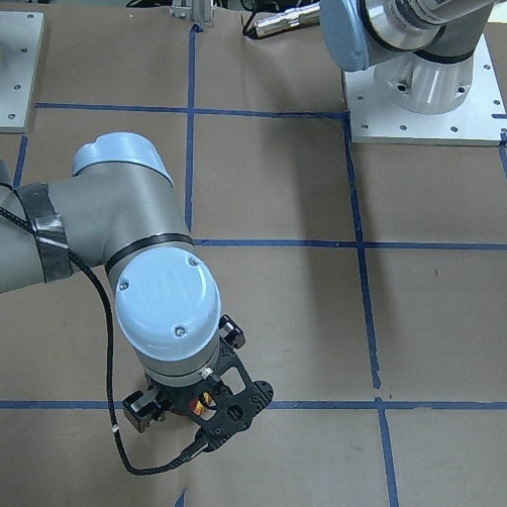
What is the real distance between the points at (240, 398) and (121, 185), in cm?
22.3
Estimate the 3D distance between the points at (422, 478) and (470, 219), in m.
0.392
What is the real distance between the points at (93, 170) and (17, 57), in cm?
65.3
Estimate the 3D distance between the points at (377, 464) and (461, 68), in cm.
61.2
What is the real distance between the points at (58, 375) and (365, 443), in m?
0.381
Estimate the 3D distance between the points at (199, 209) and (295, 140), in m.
0.200
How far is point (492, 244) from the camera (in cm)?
99.2
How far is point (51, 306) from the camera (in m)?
0.910
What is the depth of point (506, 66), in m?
1.175
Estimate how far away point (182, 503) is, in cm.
79.5
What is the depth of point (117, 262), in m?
0.551
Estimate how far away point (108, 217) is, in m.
0.550
